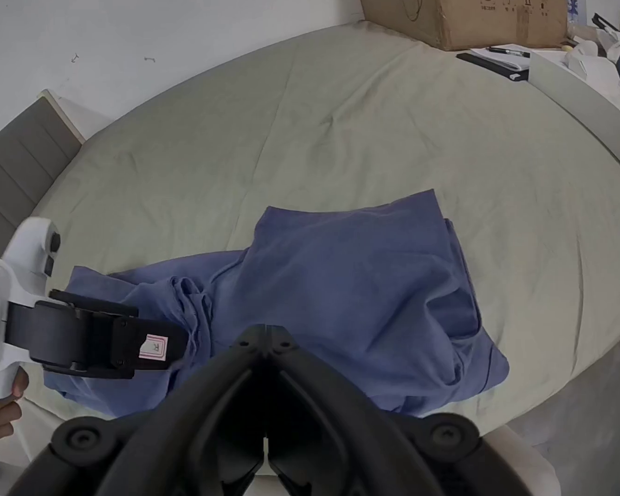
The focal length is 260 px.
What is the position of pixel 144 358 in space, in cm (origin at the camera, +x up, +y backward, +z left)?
(-7.6, -14.0, 10.4)

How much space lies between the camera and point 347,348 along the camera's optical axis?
5.86 inches

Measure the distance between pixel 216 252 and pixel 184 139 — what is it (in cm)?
33.5

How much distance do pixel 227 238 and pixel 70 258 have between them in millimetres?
329

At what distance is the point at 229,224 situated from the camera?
27.8 cm

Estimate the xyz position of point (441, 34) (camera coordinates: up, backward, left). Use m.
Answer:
(0.467, -0.430, -0.333)

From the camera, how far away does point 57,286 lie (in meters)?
0.294

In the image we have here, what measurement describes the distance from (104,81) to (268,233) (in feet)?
4.123

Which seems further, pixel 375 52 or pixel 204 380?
pixel 375 52

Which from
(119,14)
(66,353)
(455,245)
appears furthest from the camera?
(119,14)

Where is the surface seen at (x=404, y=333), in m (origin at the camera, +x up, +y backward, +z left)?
(-0.047, -0.135, -0.052)

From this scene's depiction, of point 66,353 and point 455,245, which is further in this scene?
point 455,245

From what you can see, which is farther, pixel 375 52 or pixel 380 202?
pixel 375 52

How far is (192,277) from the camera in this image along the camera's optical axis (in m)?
0.238

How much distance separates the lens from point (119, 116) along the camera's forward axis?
92.7 centimetres

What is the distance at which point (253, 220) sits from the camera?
273mm

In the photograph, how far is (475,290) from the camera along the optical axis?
18.3 centimetres

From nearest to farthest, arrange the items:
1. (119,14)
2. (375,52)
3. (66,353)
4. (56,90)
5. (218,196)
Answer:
(66,353) → (218,196) → (375,52) → (119,14) → (56,90)

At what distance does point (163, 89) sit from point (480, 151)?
1.205m

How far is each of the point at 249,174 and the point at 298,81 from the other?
30.7cm

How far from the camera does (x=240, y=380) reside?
0.071m

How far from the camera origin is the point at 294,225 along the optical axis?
23.7 centimetres

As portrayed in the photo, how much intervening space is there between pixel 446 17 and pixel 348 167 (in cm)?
50.1
